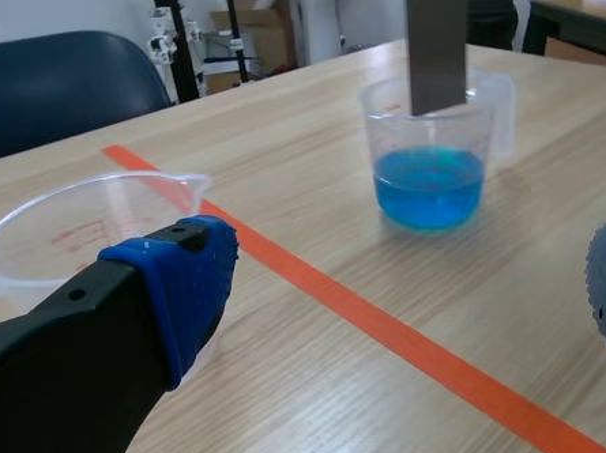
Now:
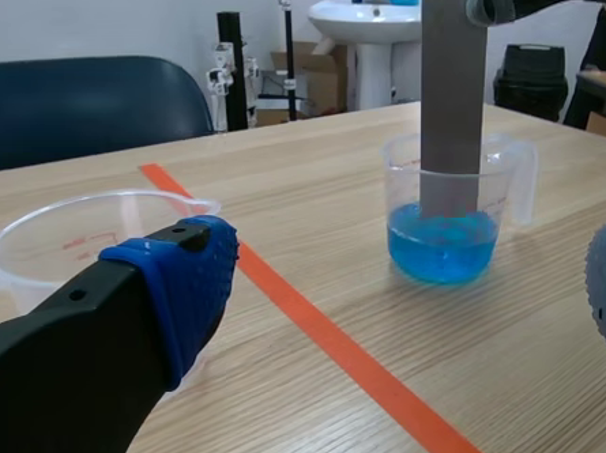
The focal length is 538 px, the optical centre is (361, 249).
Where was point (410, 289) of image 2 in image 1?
[405, 237]
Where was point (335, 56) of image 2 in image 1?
[278, 9]
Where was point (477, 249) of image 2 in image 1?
[467, 189]
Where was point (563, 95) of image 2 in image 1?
[513, 24]
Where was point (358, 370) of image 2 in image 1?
[371, 324]
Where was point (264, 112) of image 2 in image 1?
[214, 77]
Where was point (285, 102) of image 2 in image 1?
[234, 64]
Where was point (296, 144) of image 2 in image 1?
[261, 106]
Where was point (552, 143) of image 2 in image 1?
[520, 73]
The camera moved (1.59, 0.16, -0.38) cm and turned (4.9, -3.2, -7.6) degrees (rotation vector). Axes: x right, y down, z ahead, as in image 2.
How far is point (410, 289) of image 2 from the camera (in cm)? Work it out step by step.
Match in image 1: (405, 237)
Lens distortion: small
With the camera's turn undone = (405, 237) rotated by (-4.9, 3.2, 7.6) degrees = (434, 291)
Disparity in x = 434 − 410 = 24 px
Pixels from centre = 434 − 361 = 73 px
Depth = (focal length × move right − pixels from centre × move ahead) ÷ disparity = (538 × 1.59 − 73 × (-0.38)) ÷ 24 = (855.42 − (-27.74)) ÷ 24 = 883.16 ÷ 24 = 36.8 cm
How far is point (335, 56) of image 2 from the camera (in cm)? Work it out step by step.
Match in image 1: (278, 9)
Lens distortion: small
With the camera's turn undone = (278, 9) rotated by (-4.9, 3.2, 7.6) degrees = (339, 57)
Disparity in x = 339 − 335 = 4 px, too small to triangulate
Estimated depth ≈ 267.4 cm
